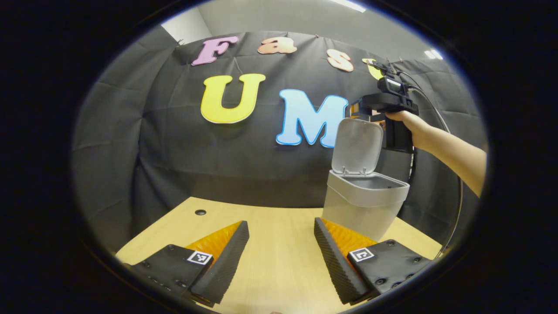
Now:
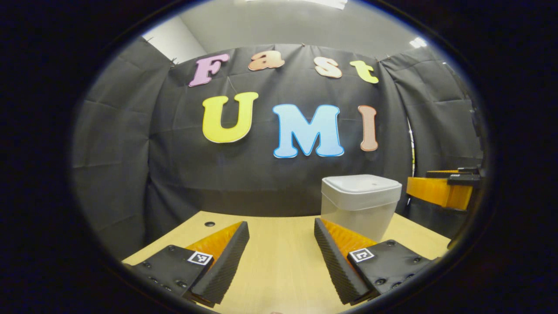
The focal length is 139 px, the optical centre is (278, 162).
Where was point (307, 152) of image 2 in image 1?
[311, 141]
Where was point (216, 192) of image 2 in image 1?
[209, 177]
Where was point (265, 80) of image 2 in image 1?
[274, 64]
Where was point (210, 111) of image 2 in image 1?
[211, 90]
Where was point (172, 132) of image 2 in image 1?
[167, 111]
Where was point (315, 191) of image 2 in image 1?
[317, 183]
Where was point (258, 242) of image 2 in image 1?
[253, 235]
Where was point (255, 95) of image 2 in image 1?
[262, 77]
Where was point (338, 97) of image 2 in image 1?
[347, 90]
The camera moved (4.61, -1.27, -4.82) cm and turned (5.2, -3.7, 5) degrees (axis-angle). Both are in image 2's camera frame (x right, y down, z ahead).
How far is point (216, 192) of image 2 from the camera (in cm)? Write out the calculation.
In image 1: (209, 177)
Lens distortion: too large to triangulate
Estimated depth ≈ 73.1 cm
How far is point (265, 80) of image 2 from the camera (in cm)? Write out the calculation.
In image 1: (274, 64)
Lens distortion: too large to triangulate
Estimated depth ≈ 70.3 cm
